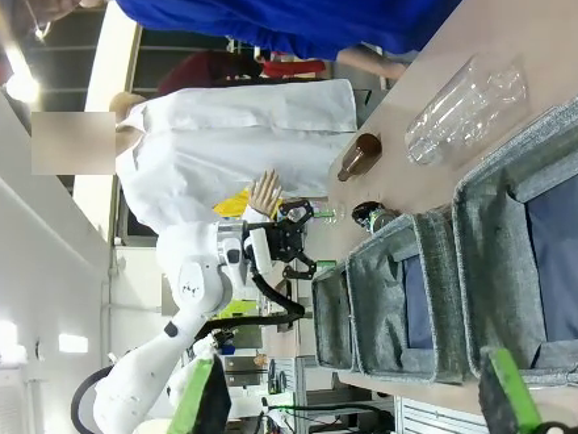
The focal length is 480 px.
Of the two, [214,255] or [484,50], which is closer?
[484,50]

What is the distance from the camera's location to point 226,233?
2.780ft

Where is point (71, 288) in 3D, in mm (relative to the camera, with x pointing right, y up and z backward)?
(-2183, -683, -4374)

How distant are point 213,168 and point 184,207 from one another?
14.4 cm

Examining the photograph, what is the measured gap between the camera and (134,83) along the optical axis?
18.177 feet

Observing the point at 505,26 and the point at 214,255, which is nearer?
the point at 505,26

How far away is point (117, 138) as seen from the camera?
1.339m

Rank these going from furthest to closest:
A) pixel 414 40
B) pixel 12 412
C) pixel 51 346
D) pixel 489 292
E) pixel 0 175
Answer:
pixel 51 346 → pixel 0 175 → pixel 12 412 → pixel 414 40 → pixel 489 292

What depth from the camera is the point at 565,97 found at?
0.428m

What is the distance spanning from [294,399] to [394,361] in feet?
5.602

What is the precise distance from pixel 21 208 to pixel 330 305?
3.045 meters

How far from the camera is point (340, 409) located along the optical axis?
8.059 ft

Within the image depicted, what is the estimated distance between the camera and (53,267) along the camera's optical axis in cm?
388.2

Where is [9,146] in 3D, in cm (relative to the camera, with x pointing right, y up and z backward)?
(-202.8, 52.1, -300.8)

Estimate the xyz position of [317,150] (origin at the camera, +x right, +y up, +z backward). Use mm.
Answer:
(77, 185, -1309)

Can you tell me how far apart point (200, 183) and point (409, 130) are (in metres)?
0.689

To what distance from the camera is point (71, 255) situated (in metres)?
4.495

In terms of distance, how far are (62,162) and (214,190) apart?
45.5 cm

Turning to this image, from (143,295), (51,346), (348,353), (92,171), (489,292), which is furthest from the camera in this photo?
(143,295)

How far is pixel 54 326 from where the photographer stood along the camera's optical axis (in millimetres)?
3731

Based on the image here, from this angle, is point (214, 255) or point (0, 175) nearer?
point (214, 255)

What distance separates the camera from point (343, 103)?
1391mm

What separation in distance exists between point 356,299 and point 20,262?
3.182 meters
